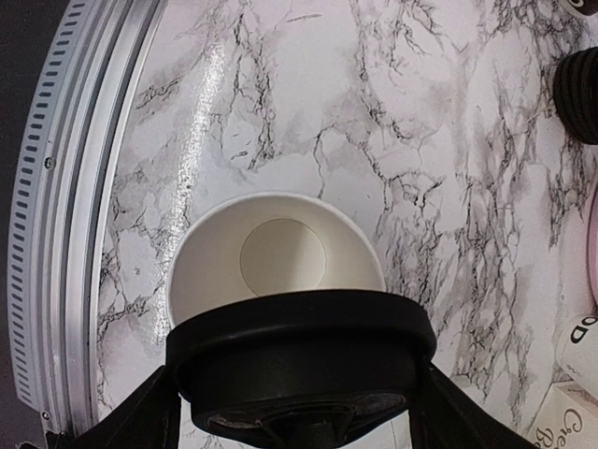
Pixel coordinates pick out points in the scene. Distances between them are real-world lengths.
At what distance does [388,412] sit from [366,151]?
0.18 m

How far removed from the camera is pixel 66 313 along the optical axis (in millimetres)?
238

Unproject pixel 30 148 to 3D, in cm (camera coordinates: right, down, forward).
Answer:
(-24.8, -7.0, 23.1)

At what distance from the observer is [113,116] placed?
9.02 inches

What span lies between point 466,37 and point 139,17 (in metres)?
0.29

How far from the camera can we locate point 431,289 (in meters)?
0.23

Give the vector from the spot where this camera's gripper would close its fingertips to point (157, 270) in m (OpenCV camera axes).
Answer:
(-0.104, -0.015, 0.139)

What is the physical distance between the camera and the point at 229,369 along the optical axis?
0.223 ft

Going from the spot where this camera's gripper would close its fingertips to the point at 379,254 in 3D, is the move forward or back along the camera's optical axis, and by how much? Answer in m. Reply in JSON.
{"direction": "forward", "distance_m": 0.137}

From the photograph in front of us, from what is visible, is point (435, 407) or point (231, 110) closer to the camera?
point (435, 407)

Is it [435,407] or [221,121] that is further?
[221,121]

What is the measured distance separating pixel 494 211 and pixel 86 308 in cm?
35.6

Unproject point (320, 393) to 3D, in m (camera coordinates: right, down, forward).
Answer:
(0.006, 0.037, 0.062)

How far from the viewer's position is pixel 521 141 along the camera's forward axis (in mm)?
225

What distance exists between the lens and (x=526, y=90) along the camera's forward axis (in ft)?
0.73

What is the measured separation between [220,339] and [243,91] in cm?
20.2

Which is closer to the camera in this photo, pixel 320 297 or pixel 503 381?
pixel 320 297

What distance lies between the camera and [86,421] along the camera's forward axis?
0.802 feet

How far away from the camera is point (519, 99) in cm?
22.3

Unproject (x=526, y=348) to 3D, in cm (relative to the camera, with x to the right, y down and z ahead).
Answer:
(22.3, 11.9, 23.3)

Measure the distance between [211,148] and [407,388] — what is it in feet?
0.67

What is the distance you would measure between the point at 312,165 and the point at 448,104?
12.2cm

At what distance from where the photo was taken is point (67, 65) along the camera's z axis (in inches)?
8.94

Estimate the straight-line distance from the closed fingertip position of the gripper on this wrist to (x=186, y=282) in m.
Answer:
0.06

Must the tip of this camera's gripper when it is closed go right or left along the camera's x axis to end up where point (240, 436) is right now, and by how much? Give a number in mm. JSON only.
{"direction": "left", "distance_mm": 18}
